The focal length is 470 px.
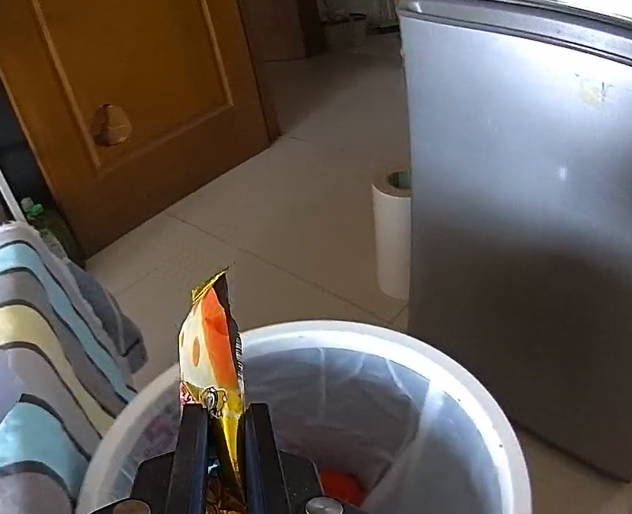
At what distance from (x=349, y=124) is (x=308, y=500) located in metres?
1.777

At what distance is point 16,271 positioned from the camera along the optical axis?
32.9 cm

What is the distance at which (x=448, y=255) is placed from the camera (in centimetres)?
63.2

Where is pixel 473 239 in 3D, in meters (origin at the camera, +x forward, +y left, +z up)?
(0.585, -0.205, 0.026)

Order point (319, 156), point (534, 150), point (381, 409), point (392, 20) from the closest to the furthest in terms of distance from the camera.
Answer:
1. point (381, 409)
2. point (534, 150)
3. point (319, 156)
4. point (392, 20)

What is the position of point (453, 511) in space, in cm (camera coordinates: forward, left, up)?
(25.3, -9.3, -15.3)

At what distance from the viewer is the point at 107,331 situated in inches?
20.50

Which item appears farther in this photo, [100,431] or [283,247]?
[283,247]

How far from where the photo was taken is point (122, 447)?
242mm

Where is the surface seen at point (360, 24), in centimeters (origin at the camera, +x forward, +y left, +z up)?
(292.5, -36.3, 158.1)

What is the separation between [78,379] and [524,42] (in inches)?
20.24

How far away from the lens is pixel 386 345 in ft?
0.942

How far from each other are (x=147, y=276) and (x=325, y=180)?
1.991 feet

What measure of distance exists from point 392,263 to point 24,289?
72.8 cm

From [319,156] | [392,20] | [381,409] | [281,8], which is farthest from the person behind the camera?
[392,20]

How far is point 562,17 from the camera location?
0.361 m

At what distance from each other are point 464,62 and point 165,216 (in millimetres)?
1100

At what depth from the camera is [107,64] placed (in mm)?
1095

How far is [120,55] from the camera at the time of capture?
111.5 cm

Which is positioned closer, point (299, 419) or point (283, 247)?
point (299, 419)

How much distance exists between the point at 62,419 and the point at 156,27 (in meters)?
1.226

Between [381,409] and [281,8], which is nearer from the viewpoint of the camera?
[381,409]

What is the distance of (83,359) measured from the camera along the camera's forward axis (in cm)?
37.8
